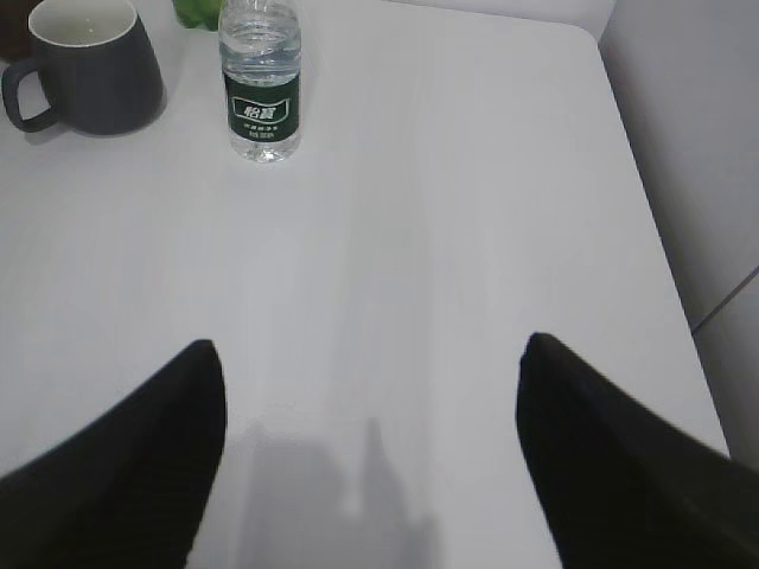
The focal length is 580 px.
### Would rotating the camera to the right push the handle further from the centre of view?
Yes.

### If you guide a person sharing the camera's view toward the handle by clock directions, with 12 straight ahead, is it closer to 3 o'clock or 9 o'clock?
9 o'clock.

